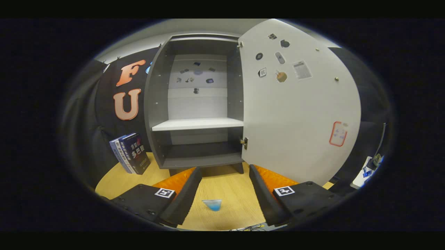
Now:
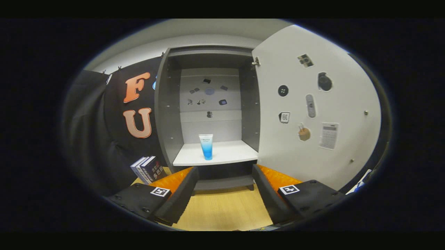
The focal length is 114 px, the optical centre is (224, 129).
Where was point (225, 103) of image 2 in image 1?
[212, 82]
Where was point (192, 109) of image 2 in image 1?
[180, 86]
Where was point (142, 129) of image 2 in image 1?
[128, 110]
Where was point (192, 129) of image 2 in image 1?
[177, 104]
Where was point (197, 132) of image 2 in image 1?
[183, 107]
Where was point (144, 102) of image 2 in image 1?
[135, 84]
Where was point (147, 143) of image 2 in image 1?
[134, 126]
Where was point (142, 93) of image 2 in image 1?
[135, 77]
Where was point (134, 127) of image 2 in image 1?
[122, 108]
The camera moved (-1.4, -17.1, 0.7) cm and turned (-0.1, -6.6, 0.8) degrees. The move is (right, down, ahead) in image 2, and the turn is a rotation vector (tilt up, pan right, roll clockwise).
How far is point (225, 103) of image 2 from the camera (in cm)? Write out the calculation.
Same point in image 1: (212, 82)
Lens distortion: too large to triangulate
Estimated depth ≈ 69.9 cm
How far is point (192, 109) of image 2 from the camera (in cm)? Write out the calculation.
Same point in image 1: (180, 86)
Lens distortion: too large to triangulate
Estimated depth ≈ 66.6 cm
